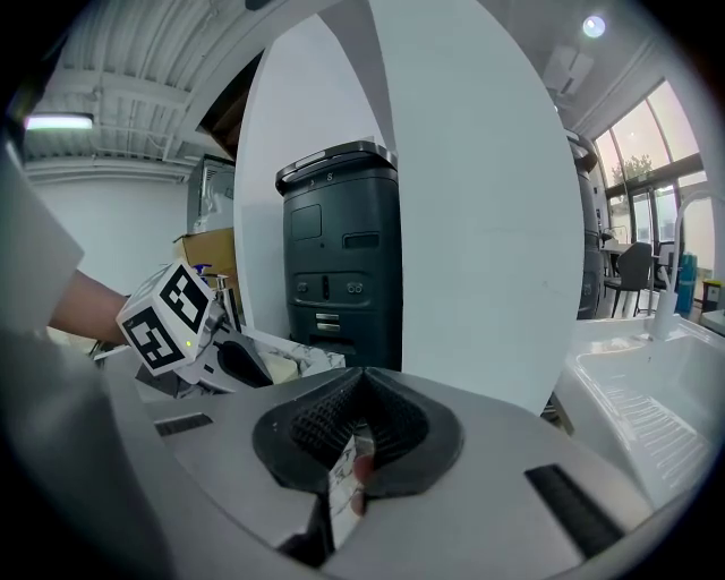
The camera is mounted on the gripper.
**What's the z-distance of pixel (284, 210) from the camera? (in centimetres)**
Around 67.5 centimetres.

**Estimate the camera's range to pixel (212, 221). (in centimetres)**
Around 115.2 centimetres.

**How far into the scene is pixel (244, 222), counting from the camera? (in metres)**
Around 0.684 metres.

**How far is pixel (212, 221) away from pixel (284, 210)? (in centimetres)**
Around 110.9 centimetres.

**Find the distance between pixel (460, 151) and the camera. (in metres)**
Around 0.140 metres.

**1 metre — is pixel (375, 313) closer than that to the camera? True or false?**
True.

